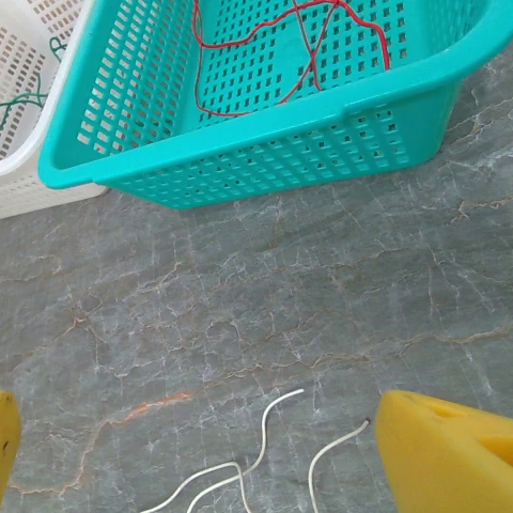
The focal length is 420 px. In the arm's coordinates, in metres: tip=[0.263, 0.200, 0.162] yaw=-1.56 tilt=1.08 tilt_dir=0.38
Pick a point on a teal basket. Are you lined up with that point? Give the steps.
Teal basket: pixel (130, 133)
Going straight down, the gripper lands at: (366, 452)
Error right in the image ≈ -0.121 m
Error up in the image ≈ 0.228 m
Image right, in the arm's axes = (cos(yaw), sin(yaw)) = (cos(-1.56), sin(-1.56)) = (0.011, -1.000)
Image up, in the arm's axes = (-sin(yaw), cos(yaw)) = (1.000, 0.011)
Move = error right × image right + error up × image up = -0.121 × (0.011, -1.000) + 0.228 × (1.000, 0.011) = (0.227, 0.124) m
Goal = tip + move = (0.263, 0.200) + (0.227, 0.124) = (0.490, 0.324) m
Distance to move = √(0.227² + 0.124²) = 0.259 m
Lined up (within 0.02 m)? 0.259 ≥ 0.02, so no
